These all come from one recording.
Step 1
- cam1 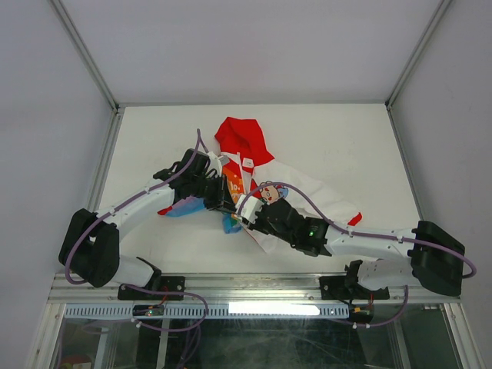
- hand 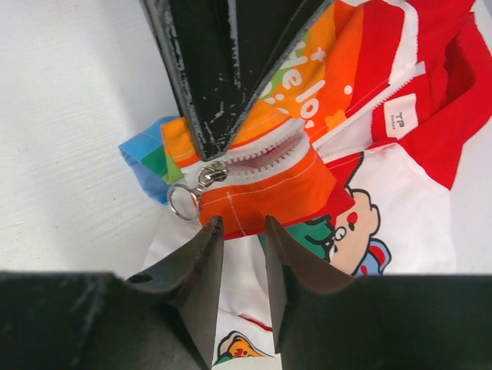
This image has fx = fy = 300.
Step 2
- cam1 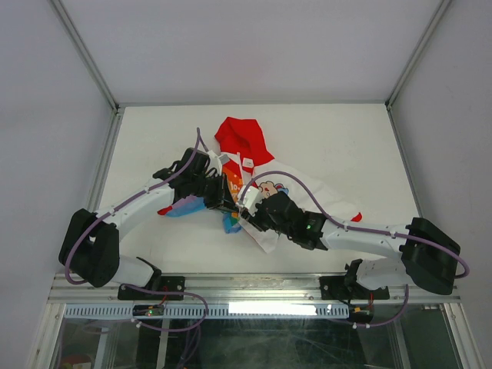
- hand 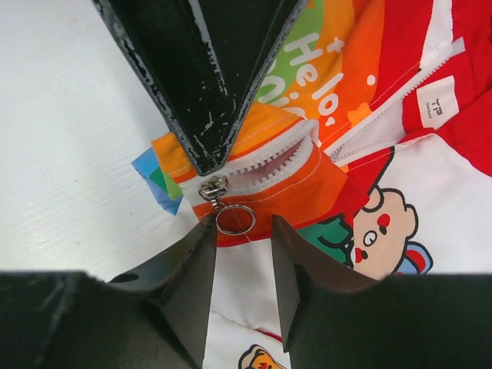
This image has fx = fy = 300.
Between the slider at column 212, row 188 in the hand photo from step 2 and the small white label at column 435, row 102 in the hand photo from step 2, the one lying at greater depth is the small white label.
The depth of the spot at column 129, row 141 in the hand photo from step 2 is 23.9 cm.
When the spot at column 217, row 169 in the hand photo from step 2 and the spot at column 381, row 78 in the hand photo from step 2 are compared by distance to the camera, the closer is the spot at column 217, row 169 in the hand photo from step 2.
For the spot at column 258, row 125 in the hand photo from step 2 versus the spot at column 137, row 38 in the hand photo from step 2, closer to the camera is the spot at column 137, row 38 in the hand photo from step 2.
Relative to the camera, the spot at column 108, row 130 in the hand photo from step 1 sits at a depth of 23.3 cm.
